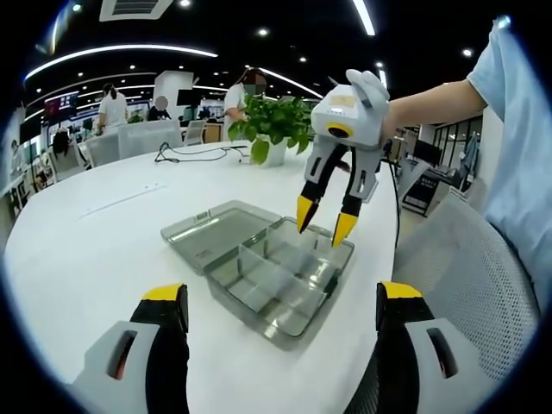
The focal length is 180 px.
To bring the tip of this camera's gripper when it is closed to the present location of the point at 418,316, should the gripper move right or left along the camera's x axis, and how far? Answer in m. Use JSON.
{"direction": "right", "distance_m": 0.060}

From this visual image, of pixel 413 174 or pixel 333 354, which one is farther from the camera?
pixel 413 174

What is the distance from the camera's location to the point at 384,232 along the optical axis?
36.3cm

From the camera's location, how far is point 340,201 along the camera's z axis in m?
0.49

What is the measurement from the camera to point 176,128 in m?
1.00

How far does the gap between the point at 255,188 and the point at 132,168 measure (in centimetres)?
56.6

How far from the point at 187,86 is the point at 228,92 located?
4.37m

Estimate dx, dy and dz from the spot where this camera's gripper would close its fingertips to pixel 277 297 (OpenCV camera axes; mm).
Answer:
(-8, 50, 83)

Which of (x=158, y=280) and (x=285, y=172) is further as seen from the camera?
(x=285, y=172)

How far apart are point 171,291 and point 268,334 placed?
11.8cm

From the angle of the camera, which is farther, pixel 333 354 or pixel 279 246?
pixel 279 246

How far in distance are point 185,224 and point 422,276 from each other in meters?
0.39

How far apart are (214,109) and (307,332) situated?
19.709ft

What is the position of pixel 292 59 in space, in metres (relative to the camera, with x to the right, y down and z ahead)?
(0.320, -3.876, 3.636)

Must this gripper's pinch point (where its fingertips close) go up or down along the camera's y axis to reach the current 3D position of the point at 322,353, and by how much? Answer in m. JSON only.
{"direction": "down", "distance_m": 0.089}

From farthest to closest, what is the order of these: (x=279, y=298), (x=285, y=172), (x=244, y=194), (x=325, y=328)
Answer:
(x=285, y=172) > (x=244, y=194) > (x=279, y=298) > (x=325, y=328)

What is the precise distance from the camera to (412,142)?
401.2cm

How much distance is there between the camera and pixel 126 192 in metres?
0.38

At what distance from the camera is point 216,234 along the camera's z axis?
0.837 ft

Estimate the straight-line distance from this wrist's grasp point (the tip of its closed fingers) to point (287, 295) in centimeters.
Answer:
10.0

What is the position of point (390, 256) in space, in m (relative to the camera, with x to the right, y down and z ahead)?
(0.205, 0.094, 0.287)

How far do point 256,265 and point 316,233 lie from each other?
105 millimetres

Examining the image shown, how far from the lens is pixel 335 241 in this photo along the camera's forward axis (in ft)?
0.69

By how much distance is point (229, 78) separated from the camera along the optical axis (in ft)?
14.69

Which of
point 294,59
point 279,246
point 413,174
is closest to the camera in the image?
point 279,246

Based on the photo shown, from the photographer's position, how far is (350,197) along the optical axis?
202 mm

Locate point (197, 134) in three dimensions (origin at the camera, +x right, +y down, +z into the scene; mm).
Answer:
(-1377, -1176, 2616)
